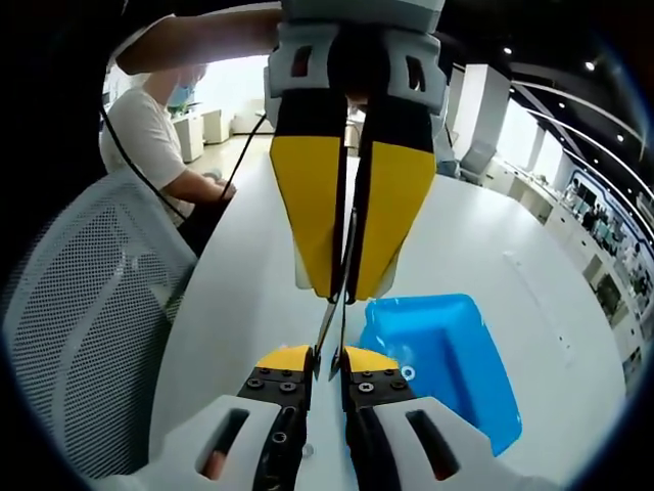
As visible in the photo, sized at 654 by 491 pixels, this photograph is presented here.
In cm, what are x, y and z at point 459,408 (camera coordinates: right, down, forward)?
(12.6, 15.4, 14.0)

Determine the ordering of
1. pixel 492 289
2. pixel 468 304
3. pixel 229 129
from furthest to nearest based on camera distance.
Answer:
pixel 229 129 → pixel 492 289 → pixel 468 304

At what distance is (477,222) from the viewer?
1.478 ft

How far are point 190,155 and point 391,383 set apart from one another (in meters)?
3.45

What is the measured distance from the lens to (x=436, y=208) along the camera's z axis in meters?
0.46

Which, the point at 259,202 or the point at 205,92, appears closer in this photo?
the point at 259,202

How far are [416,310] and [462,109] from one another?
441.1 cm

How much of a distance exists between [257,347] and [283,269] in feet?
0.35

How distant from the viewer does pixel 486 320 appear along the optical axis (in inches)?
9.01

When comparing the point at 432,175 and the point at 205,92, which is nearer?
the point at 432,175

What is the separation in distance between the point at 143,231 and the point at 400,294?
0.32 meters

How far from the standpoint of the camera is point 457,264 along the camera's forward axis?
1.025 ft

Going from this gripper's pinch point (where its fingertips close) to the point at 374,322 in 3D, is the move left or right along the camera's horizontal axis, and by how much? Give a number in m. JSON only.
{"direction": "right", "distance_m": 0.031}

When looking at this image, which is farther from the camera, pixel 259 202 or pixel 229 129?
pixel 229 129

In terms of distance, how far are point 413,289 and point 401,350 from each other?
9.2 centimetres

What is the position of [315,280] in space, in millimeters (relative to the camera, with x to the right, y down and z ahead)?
(-4, 8, 58)

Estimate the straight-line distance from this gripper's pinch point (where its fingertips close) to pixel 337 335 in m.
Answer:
0.08

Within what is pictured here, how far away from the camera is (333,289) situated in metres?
0.06

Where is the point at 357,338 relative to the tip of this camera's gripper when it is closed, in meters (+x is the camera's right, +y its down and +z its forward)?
(0.023, 0.026, 0.077)

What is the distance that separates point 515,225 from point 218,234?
79.7 cm

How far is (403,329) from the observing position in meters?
0.20

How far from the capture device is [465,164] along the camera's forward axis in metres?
1.69

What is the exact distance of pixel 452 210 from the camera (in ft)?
1.55

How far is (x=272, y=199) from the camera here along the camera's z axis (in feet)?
1.27

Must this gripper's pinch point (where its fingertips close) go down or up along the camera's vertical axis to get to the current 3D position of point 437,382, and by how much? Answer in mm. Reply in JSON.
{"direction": "down", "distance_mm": 67}

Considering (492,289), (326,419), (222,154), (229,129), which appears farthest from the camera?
(229,129)

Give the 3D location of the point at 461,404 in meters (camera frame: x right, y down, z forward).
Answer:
(0.129, 0.152, 0.143)
